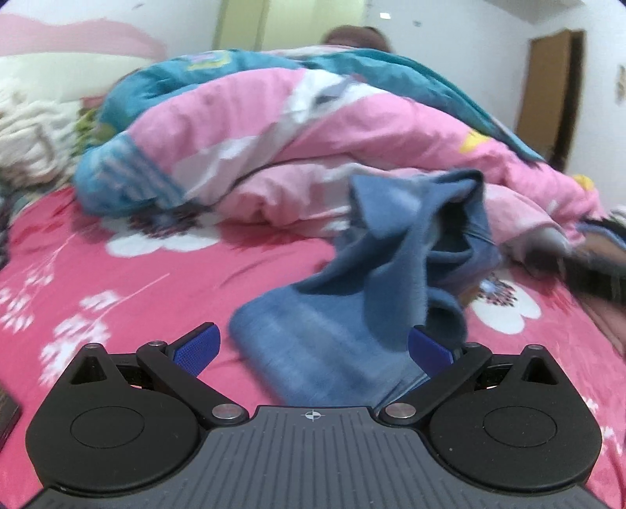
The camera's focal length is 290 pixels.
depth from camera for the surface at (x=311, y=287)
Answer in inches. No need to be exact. ~11 in.
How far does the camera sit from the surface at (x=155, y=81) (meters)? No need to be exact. ~0.46 m.
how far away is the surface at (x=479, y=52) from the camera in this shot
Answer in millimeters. ~1641 mm.
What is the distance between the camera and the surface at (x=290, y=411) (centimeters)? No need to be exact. ~6 cm.
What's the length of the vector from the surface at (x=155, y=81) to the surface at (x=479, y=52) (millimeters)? ~2390 mm.
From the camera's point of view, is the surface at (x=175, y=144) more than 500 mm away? No.
